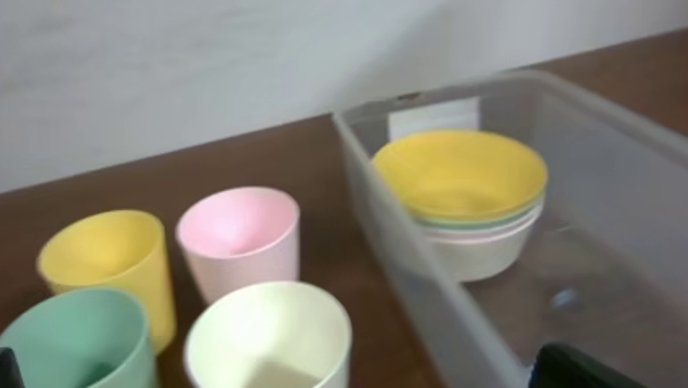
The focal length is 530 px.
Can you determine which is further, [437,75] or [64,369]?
[437,75]

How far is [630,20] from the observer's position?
794 millimetres

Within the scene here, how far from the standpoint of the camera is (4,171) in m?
0.556

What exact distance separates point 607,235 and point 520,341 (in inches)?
5.13

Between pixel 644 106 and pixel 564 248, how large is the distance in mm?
292

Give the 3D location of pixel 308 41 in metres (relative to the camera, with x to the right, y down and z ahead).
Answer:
(-0.043, -0.181, 0.626)

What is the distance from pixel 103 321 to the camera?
29.0 centimetres

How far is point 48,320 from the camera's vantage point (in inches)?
10.78

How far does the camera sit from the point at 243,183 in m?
0.541

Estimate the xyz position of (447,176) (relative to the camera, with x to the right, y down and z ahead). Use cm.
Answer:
(8.2, -1.4, 44.0)

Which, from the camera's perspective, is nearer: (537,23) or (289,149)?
(289,149)

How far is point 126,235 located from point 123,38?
0.958 ft

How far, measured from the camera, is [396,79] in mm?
693

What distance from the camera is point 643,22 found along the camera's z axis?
31.70 inches

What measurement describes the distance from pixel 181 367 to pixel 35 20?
0.395 meters

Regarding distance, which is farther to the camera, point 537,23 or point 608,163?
point 537,23

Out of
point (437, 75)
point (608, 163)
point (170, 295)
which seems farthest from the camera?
point (437, 75)

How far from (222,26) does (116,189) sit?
0.708 feet

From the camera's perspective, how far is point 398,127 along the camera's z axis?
450 millimetres

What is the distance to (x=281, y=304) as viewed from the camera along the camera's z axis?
0.912ft

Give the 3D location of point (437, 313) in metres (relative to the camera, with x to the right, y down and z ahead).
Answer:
(0.048, 0.063, 0.286)

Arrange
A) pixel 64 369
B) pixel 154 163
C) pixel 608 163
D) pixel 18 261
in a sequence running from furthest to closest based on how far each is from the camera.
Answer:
pixel 154 163 > pixel 18 261 > pixel 608 163 > pixel 64 369
